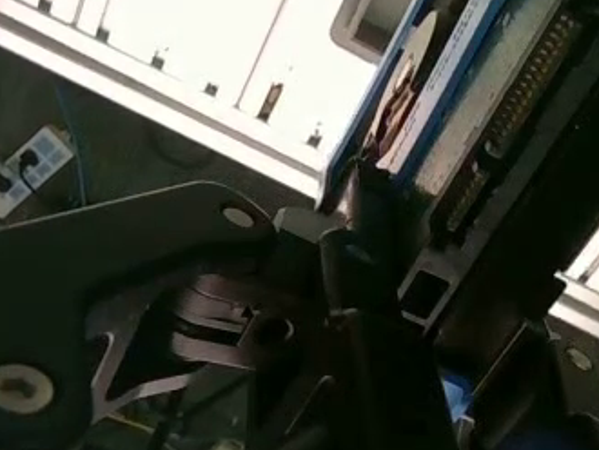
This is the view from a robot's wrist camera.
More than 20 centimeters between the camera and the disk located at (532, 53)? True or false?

False.

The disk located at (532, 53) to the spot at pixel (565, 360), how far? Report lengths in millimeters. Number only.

50

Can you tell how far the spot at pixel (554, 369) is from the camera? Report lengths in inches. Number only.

4.5

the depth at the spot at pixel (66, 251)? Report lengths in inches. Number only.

3.6

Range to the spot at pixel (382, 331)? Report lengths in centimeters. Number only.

9.4

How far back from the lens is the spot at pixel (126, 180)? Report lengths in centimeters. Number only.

150.4

